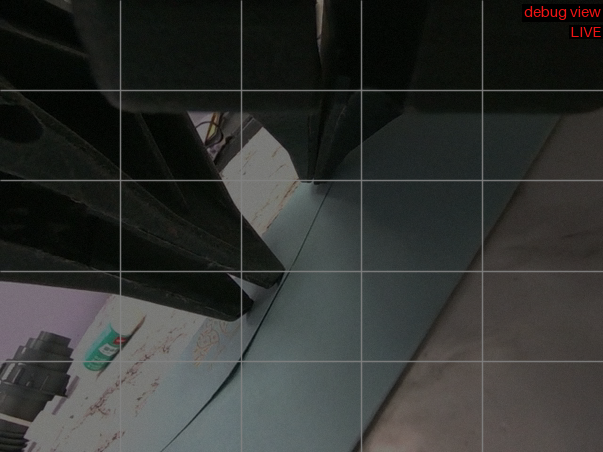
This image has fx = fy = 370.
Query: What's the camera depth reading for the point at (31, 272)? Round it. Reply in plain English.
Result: 9 cm from the camera.
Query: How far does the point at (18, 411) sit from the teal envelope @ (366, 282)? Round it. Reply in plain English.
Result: My estimate is 42 cm.
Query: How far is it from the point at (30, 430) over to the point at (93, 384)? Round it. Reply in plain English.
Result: About 5 cm, straight-line.
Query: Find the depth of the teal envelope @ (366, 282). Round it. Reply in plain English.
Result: 9 cm from the camera.
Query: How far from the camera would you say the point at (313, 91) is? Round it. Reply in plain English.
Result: The depth is 3 cm.
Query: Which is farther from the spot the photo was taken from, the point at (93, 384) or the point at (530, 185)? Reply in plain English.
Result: The point at (93, 384), I'd say.
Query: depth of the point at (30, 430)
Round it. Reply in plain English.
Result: The depth is 28 cm.
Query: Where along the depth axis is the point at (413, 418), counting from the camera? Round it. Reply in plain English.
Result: 6 cm from the camera.
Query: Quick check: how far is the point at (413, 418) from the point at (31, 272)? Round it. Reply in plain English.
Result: That's roughly 10 cm.
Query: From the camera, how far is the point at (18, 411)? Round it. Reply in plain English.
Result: Depth: 35 cm.
